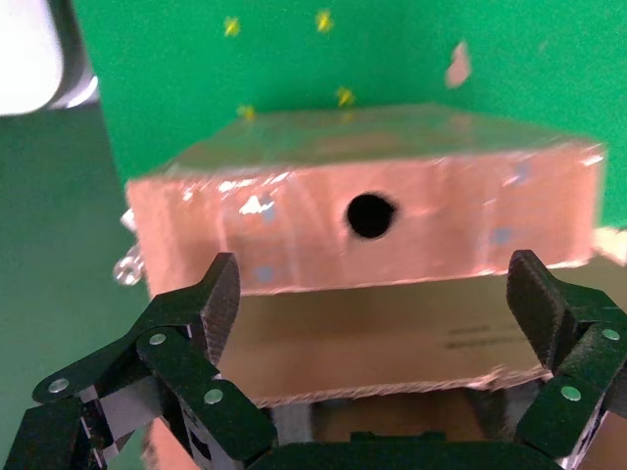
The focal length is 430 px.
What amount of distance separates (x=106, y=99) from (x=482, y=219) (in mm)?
331

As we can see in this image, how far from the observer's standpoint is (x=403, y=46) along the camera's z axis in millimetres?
339

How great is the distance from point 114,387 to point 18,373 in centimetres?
51.2

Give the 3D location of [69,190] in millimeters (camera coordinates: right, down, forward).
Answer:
(-225, -41, 413)

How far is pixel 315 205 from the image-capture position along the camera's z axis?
0.163m

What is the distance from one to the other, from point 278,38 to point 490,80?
17.7 centimetres

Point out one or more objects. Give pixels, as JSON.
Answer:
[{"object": "cardboard box", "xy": [370, 211]}]

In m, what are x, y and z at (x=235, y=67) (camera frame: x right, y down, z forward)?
(-0.062, -0.136, 0.353)

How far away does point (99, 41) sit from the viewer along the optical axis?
0.353 metres

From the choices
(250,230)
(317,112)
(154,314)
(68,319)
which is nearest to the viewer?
(154,314)

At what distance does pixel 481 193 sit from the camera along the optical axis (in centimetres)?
15.7

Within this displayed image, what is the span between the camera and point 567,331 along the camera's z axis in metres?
0.107

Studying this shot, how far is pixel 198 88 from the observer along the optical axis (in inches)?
14.20

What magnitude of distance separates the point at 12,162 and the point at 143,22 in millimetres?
183

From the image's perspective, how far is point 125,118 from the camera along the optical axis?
372 mm

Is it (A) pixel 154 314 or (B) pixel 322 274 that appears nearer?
(A) pixel 154 314

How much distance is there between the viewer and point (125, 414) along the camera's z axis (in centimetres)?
9.9

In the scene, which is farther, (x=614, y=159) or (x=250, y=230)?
(x=614, y=159)
